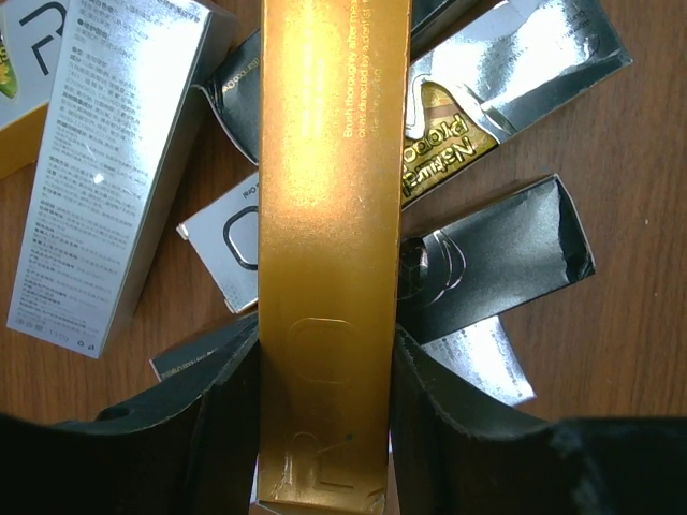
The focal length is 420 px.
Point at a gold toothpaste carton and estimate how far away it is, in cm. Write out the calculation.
Pixel: (335, 61)
Edges: (258, 254), (397, 257)
Apparent span = sqrt((397 - 258)^2 + (257 - 254)^2) = 139 px
True span ≈ 3.9 cm
Depth = focal length * true span / apparent span = 420 * 3.9 / 139 = 11.8 cm
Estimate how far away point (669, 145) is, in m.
0.19
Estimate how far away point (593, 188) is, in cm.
19.5
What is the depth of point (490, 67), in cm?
15.6
